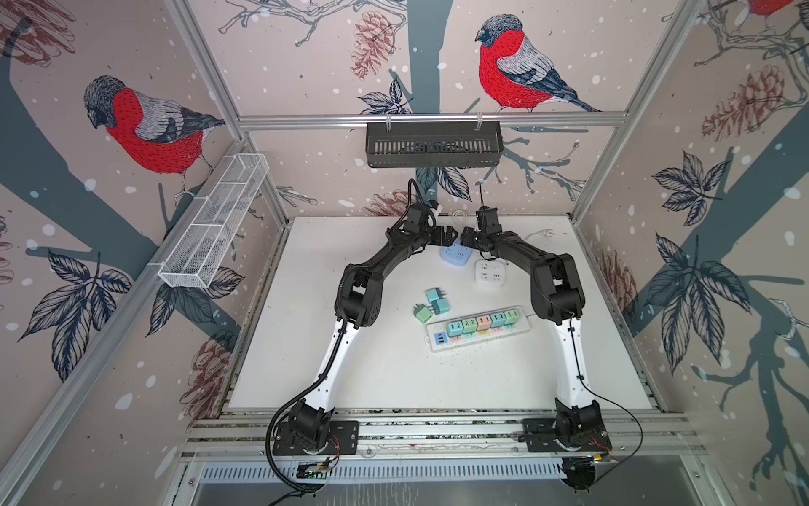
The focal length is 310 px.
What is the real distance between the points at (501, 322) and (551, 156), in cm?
61.2
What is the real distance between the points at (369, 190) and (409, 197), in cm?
33.0
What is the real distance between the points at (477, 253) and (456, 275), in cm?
11.9
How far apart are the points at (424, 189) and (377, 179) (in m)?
0.182
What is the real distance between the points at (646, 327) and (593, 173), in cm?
53.9
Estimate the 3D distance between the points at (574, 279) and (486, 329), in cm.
32.1
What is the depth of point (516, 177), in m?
1.145
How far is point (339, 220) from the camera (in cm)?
123.4
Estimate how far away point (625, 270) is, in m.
0.974
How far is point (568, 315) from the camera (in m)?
0.659
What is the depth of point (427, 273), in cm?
104.5
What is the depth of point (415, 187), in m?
0.977
